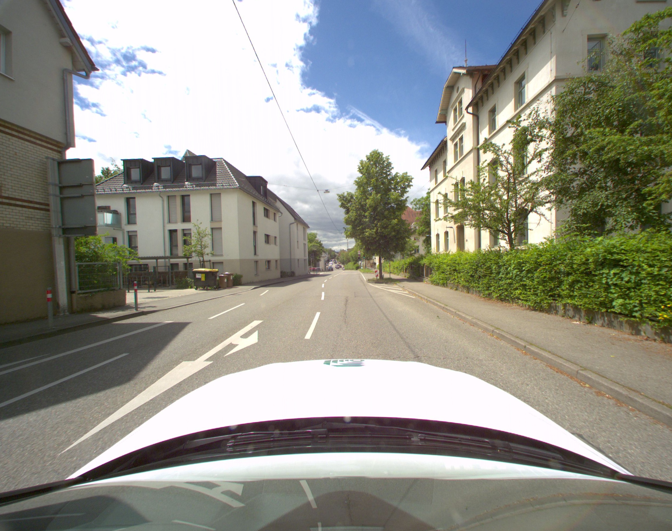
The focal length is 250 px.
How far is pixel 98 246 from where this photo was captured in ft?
30.9

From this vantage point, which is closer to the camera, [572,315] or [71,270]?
[572,315]

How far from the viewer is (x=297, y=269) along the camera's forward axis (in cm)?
3909

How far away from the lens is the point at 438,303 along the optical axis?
8.78 metres

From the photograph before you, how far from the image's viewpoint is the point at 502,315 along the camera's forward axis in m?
6.35

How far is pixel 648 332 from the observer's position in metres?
4.23

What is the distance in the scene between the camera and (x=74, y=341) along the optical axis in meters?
5.33

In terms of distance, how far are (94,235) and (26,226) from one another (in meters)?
1.44

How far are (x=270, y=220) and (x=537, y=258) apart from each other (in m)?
26.2

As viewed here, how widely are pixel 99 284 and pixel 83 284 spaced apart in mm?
417

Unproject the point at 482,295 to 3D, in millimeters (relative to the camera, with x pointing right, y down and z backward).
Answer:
(5208, 1128, -9254)

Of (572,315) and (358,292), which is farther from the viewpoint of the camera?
(358,292)

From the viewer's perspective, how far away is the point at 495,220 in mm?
9308

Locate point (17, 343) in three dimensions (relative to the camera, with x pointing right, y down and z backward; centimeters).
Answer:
(-674, 164, -524)

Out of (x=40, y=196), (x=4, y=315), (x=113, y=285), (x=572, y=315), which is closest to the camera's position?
(x=572, y=315)

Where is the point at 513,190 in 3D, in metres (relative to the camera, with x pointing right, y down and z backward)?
(5.76, -2.41, -8.37)

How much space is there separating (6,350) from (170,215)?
19.2 metres

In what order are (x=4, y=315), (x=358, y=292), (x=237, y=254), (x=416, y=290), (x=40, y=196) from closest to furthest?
1. (x=4, y=315)
2. (x=40, y=196)
3. (x=416, y=290)
4. (x=358, y=292)
5. (x=237, y=254)

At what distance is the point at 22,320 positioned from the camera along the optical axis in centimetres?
670

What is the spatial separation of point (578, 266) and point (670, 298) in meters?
1.79

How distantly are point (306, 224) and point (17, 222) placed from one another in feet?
131

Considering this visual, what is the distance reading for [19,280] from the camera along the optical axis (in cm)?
676

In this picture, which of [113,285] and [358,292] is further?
[358,292]
